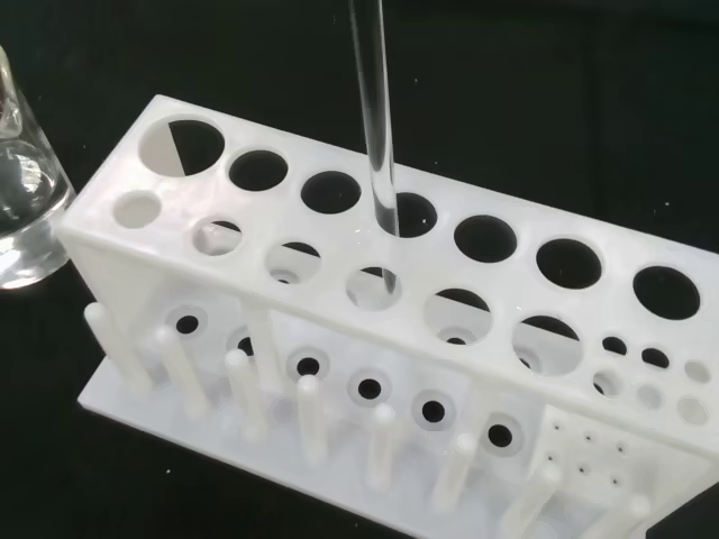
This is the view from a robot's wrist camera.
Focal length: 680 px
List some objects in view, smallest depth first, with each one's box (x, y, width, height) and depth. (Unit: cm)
- white test tube rack: [58, 97, 661, 442], 20.4 cm
- clear glass beaker: [0, 47, 74, 242], 29.3 cm

